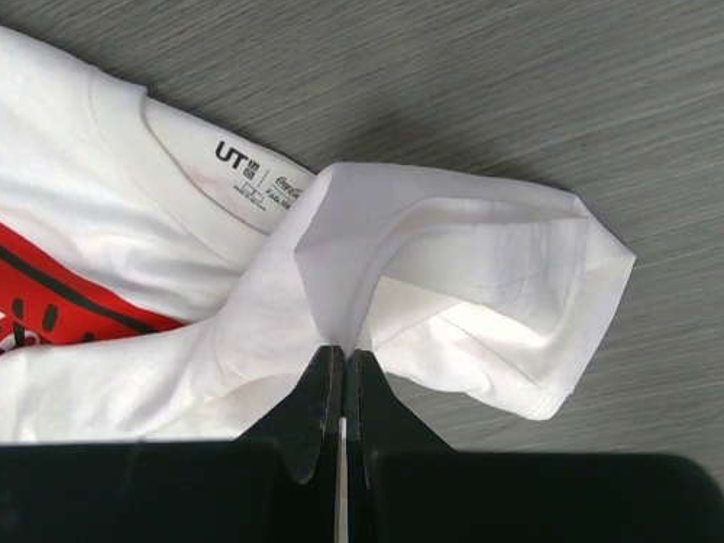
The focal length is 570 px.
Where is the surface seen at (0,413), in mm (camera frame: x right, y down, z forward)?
(-233, 92, 357)

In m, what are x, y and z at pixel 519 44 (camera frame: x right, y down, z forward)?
(0.063, -0.090, 0.229)

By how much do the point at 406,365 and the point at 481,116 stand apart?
115 millimetres

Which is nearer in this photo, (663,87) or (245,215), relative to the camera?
(663,87)

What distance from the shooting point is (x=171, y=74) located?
260 millimetres

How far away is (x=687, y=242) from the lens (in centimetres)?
24.6

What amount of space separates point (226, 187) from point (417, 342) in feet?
0.39

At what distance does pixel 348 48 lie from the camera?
0.24 m

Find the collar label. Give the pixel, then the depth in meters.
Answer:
(254, 174), 0.268 meters

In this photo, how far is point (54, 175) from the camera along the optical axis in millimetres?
288

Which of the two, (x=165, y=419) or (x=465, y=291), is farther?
(x=165, y=419)

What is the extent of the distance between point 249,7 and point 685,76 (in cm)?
17.8

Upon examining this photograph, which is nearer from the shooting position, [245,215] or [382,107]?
[382,107]

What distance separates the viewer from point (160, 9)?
9.82 inches

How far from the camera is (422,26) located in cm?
23.3

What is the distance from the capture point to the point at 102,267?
0.31 meters

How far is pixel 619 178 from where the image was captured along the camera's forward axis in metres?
0.24

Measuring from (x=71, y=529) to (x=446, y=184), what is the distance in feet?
0.67
